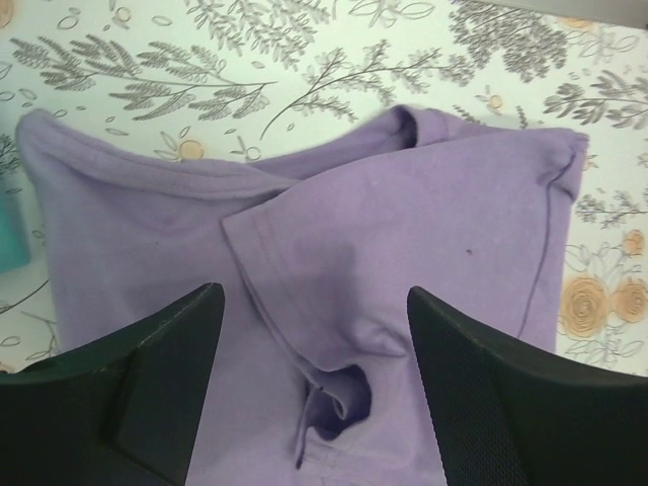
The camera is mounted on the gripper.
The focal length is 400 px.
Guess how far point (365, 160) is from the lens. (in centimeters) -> 19.8 centimeters
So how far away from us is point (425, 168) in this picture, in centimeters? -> 20.7 centimeters
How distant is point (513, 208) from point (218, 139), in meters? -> 0.166 meters
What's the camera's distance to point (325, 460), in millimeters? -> 194 millimeters
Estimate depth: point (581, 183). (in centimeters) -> 24.7 centimeters
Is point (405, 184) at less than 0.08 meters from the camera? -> no
